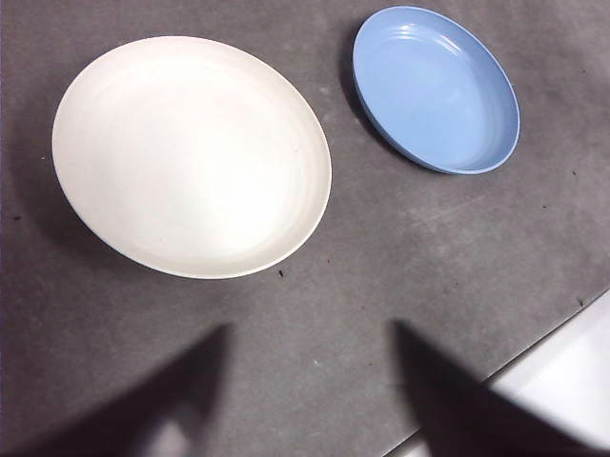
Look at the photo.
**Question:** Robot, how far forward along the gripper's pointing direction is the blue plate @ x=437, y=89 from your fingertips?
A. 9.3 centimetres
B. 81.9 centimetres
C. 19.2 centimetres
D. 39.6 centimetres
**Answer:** D

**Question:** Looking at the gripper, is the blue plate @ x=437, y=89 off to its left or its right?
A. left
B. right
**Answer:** B

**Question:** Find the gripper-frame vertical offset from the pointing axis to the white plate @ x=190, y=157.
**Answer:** 0.4 centimetres up

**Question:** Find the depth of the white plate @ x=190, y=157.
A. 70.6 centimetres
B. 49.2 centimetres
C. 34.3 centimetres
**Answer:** C

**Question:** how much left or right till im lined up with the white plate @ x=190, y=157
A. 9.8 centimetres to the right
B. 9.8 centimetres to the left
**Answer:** B

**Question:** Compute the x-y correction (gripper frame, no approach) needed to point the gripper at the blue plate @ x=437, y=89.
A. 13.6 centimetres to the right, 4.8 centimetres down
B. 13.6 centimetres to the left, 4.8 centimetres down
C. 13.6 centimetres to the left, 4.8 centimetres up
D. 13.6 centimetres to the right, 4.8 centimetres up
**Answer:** D

